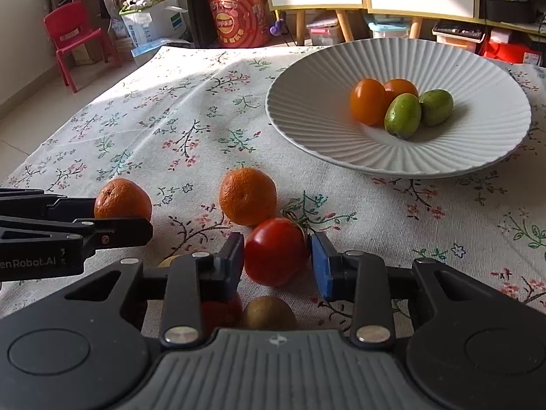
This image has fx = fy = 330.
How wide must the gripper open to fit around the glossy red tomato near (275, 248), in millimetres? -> 32
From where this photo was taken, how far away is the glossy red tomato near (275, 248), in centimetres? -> 13.6
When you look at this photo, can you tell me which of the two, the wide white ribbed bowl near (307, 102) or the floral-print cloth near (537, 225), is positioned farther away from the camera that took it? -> wide white ribbed bowl
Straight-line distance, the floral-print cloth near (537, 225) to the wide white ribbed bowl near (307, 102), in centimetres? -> 19.2
